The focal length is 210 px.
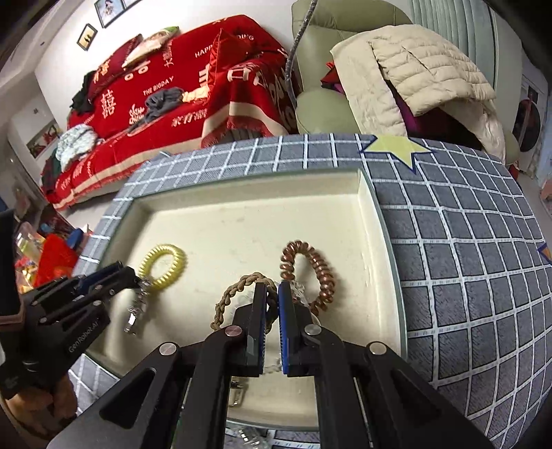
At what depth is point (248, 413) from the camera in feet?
0.366

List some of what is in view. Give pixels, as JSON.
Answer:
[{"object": "clear beaded strand", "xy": [297, 288]}, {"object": "braided tan bracelet", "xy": [237, 287]}, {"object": "grey checked worktop", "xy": [466, 276]}, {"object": "copper coil hair tie", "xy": [311, 269]}]

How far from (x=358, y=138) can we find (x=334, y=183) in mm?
133

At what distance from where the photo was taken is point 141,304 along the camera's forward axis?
0.553 feet

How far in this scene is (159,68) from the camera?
40.42 inches

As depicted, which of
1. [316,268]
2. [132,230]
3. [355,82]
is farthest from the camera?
[355,82]

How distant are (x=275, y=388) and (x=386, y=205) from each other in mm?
199

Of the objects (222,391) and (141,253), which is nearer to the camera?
(222,391)

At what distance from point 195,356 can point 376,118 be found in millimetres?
551

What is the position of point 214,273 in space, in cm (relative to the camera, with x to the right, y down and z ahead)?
(-5.2, 3.4, 18.9)

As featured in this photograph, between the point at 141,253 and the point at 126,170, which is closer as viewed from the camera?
the point at 141,253

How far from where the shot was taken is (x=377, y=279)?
152 mm

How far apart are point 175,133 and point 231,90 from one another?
37.4 cm

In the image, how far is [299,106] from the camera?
0.573 metres

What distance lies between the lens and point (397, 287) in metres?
0.119

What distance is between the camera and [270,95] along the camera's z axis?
2.193 feet

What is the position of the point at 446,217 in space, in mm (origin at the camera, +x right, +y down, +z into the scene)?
(192, -20, 170)

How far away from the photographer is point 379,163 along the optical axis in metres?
0.240
